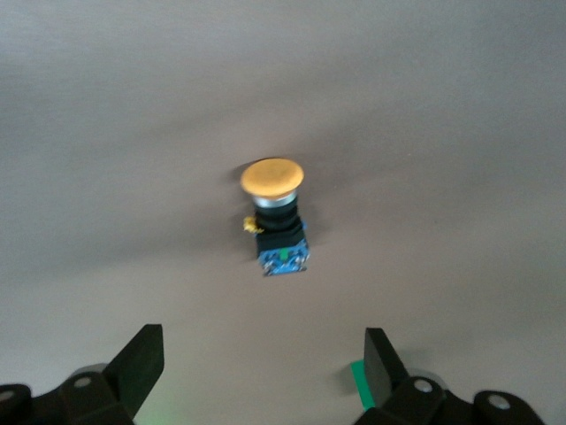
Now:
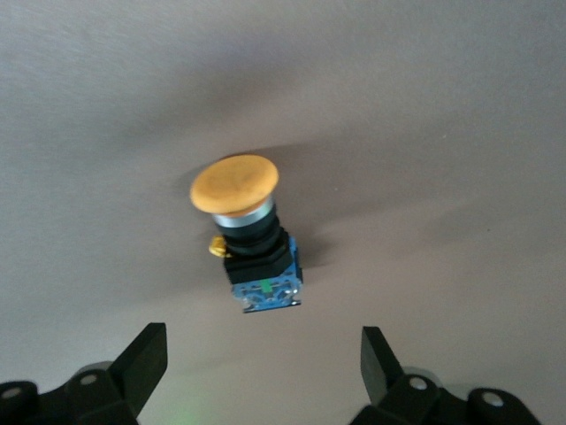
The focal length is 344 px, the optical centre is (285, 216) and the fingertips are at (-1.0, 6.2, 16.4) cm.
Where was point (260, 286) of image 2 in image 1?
[279, 254]
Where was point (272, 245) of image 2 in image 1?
[293, 222]
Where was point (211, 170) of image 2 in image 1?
[255, 167]
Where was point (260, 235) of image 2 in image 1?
[286, 214]
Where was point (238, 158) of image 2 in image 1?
[273, 160]
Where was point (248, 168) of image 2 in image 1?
[283, 166]
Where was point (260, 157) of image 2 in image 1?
[288, 160]
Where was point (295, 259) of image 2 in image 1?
[305, 235]
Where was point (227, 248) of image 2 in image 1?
[258, 223]
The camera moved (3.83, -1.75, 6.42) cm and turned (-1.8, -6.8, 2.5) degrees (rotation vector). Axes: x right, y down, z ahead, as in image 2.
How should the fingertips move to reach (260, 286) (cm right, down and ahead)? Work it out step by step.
In image 1: (279, 254)
Lens distortion: small
Corrected for the turn = (279, 254) rotated by (1.8, 6.8, -2.5) degrees = (321, 243)
Disparity in x = 321 - 260 = 61 px
Pixels from centre = 321 - 285 = 36 px
Depth = (focal length * move right - pixels from centre * move ahead) / disparity = (344 * 3.83 - 36 * 6.42) / 61 = (1317.52 - 231.12) / 61 = 1086.4 / 61 = 17.8 cm
Right of the camera = (x - centre x) * depth / focal length = (260 - 285) * 17.8 / 344 = -1.3 cm
Down from the camera = (y - centre y) * depth / focal length = (286 - 216) * 17.8 / 344 = 3.6 cm
Offset = (right, down, depth) - fingertips = (-1.3, 3.6, 17.8) - (-1.0, 6.2, 16.4) = (-0.3, -2.6, 1.4) cm
Between the fingers? no
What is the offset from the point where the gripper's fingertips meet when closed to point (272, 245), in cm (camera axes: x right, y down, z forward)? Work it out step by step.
In image 1: (293, 222)
Lens distortion: small
Corrected for the turn = (293, 222) rotated by (1.8, 6.8, -2.5) degrees = (334, 210)
Disparity in x = 334 - 272 = 62 px
Pixels from centre = 334 - 285 = 49 px
Depth = (focal length * move right - pixels from centre * move ahead) / disparity = (344 * 3.83 - 49 * 6.42) / 62 = (1317.52 - 314.58) / 62 = 1002.94 / 62 = 16.2 cm
Right of the camera = (x - centre x) * depth / focal length = (272 - 285) * 16.2 / 344 = -0.6 cm
Down from the camera = (y - centre y) * depth / focal length = (245 - 216) * 16.2 / 344 = 1.4 cm
Offset = (right, down, depth) - fingertips = (-0.6, 1.4, 16.2) - (-1.0, 6.2, 16.4) = (0.4, -4.8, -0.2) cm
Between the fingers? no
